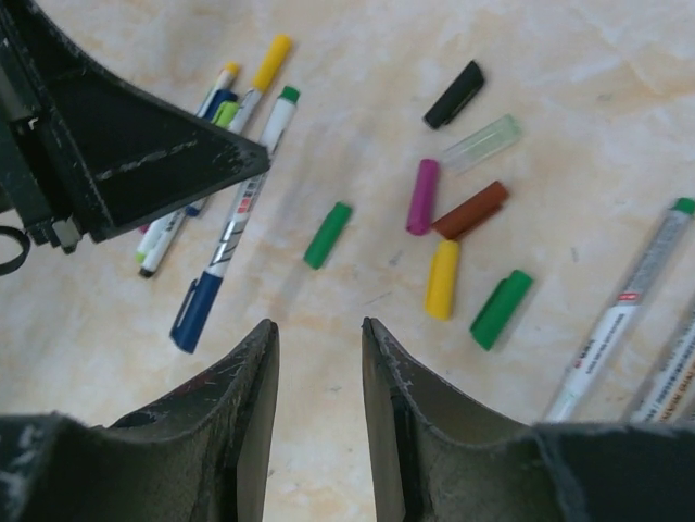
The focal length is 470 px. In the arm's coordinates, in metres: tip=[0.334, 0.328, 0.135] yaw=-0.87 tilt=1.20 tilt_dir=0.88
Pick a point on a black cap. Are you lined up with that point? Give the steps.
Black cap: at (469, 82)
Where the gripper would land if lowered straight down: (415, 359)
Offset right in the picture ~ 0.044 m
Offset up in the picture ~ 0.148 m
Picture right, in the arm's axes = (cos(yaw), sin(yaw)) = (cos(-0.87), sin(-0.87)) = (0.645, -0.764)
Picture up, in the arm's axes = (-sin(yaw), cos(yaw)) = (0.764, 0.645)
Move = offset right * picture right + offset up * picture up = 0.044 * (0.645, -0.764) + 0.148 * (0.764, 0.645) = (0.141, 0.062) m
Goal = tip + move = (0.334, 0.328) + (0.141, 0.062) = (0.475, 0.390) m
Length of the move = sqrt(0.141**2 + 0.062**2) = 0.154 m
Lined up (within 0.02 m)? 0.154 >= 0.02, so no
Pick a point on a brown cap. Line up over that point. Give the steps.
Brown cap: at (476, 211)
Where the gripper would land if lowered straight down: (415, 359)
Offset right in the picture ~ 0.041 m
Offset up in the picture ~ 0.073 m
Picture right, in the arm's axes = (cos(yaw), sin(yaw)) = (cos(-0.87), sin(-0.87)) = (0.645, -0.764)
Picture up, in the arm's axes = (-sin(yaw), cos(yaw)) = (0.764, 0.645)
Move = offset right * picture right + offset up * picture up = 0.041 * (0.645, -0.764) + 0.073 * (0.764, 0.645) = (0.082, 0.016) m
Goal = tip + move = (0.334, 0.328) + (0.082, 0.016) = (0.416, 0.344) m
Length of the move = sqrt(0.082**2 + 0.016**2) = 0.084 m
Lined up before the move (within 0.02 m)? 0.084 >= 0.02, so no
